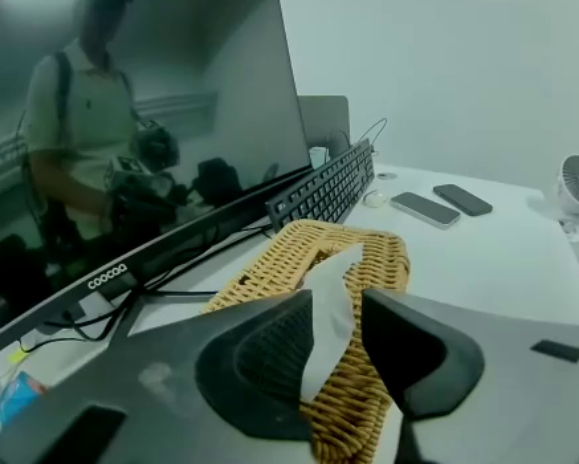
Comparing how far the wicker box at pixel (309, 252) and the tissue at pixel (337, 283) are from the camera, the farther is the wicker box.
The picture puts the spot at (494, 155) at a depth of 35.5 cm.
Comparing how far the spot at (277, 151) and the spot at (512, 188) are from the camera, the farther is the spot at (512, 188).
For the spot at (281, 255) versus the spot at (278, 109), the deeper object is the spot at (278, 109).
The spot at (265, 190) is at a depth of 27.1 cm.
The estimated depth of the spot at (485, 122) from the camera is 33.3 cm.
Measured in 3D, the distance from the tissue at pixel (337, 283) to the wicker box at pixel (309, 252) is 5.0 cm.
